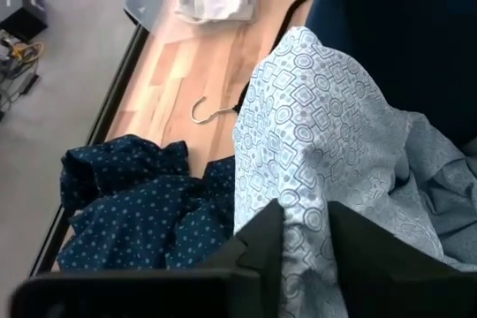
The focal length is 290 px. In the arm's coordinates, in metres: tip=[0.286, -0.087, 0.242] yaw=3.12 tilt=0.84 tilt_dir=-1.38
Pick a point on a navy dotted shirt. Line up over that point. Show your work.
Navy dotted shirt: at (152, 223)
Where the gripper would land: (306, 211)
Error right in the picture: about -0.207 m
Error up in the picture: about 0.054 m (as if seen from straight overhead; perspective puts the point's pixel below the landing spot)
Picture right, in the arm's axes = (cos(yaw), sin(yaw)) = (cos(3.12), sin(3.12)) = (-1.000, 0.022)
Picture up, in the arm's axes = (-sin(yaw), cos(yaw)) = (-0.022, -1.000)
Move = error right * picture right + error up * picture up = -0.207 * (-1.000, 0.022) + 0.054 * (-0.022, -1.000) = (0.206, -0.059) m
Target = tip + move = (0.286, -0.087) + (0.206, -0.059) = (0.492, -0.146) m
Distance to move = sqrt(0.206^2 + (-0.059)^2) = 0.214 m
Lined up before moving (within 0.02 m)? 0.214 >= 0.02, so no
